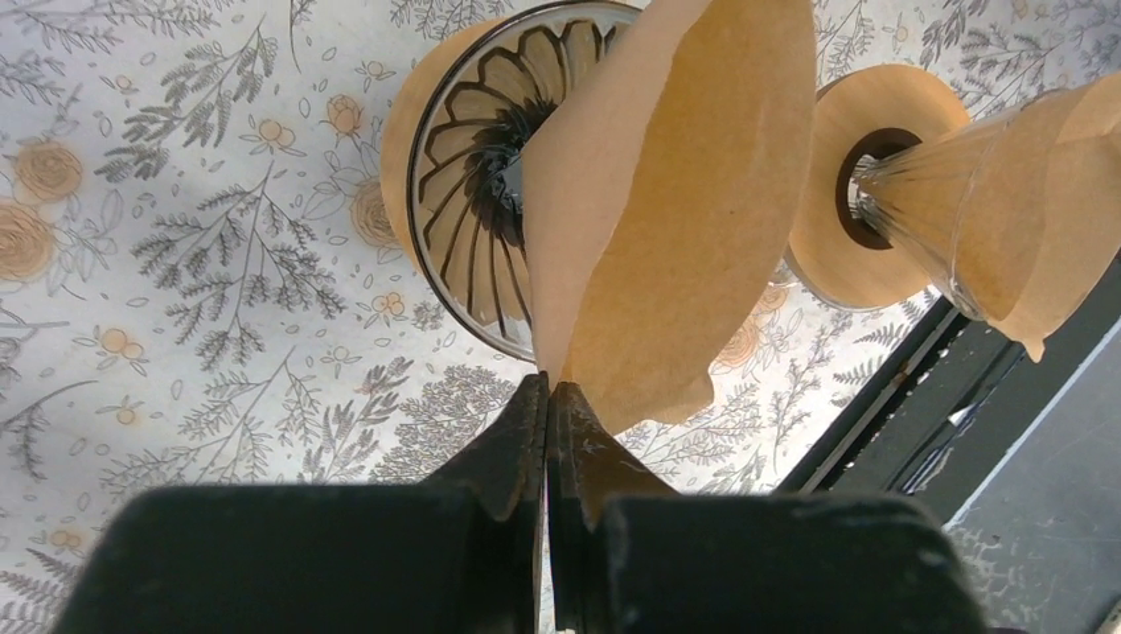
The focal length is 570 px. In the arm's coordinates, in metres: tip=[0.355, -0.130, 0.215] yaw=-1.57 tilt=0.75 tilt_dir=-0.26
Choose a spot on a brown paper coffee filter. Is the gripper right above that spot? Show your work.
Brown paper coffee filter: at (666, 155)
Going straight down, the gripper lands at: (480, 304)
Offset right in the picture ≈ 0.020 m
Offset up in the picture ≈ 0.059 m
Picture right, in the arm's axes = (cos(yaw), sin(yaw)) = (cos(-1.57), sin(-1.57)) = (0.001, -1.000)
Picture up, in the arm's axes = (-sin(yaw), cos(yaw)) = (1.000, 0.001)
Move = offset right · picture right + offset up · picture up = 0.020 · (0.001, -1.000) + 0.059 · (1.000, 0.001) = (0.059, -0.020) m
Target = tip + move = (0.355, -0.130) + (0.059, -0.020) = (0.414, -0.150) m
Distance to move = √(0.059² + (-0.020)²) = 0.062 m
Lined up (within 0.02 m)? 0.062 ≥ 0.02, so no
